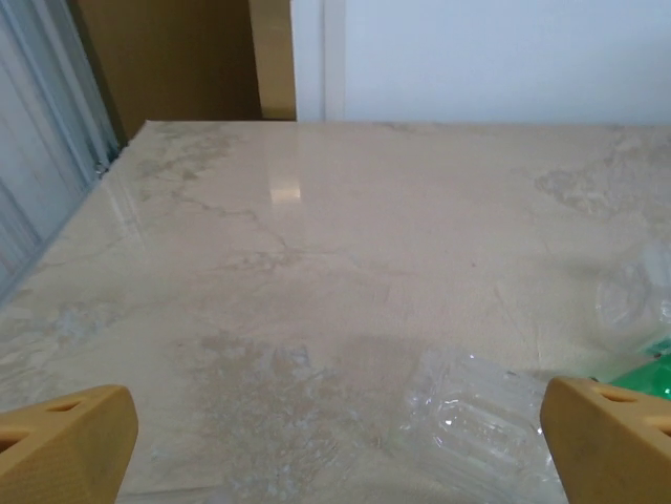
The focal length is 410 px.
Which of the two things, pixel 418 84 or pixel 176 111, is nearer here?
pixel 418 84

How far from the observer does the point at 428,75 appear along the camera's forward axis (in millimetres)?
512

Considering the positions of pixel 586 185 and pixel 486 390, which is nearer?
pixel 486 390

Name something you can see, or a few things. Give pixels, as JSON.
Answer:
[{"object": "crushed clear bottle", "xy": [467, 410]}]

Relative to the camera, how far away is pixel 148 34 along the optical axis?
1210 millimetres

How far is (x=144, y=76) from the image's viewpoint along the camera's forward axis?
51.13 inches

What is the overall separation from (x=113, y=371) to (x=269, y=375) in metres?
0.099

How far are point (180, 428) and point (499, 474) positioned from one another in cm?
17.5

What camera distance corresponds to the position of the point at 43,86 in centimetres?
41.6

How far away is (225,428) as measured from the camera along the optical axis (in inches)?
9.06

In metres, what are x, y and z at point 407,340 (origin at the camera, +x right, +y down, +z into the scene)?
(0.051, 0.061, 0.275)

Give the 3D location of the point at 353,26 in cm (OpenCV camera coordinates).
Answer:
(2.7, -26.2, 47.8)

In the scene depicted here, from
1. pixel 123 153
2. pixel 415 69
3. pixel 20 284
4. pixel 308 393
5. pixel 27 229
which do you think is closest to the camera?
pixel 308 393

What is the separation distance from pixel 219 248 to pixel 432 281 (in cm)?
17.6

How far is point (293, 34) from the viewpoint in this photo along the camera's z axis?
0.479 metres

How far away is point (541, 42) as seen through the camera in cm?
48.0

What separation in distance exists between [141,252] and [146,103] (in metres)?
1.223

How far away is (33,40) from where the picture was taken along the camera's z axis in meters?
0.396
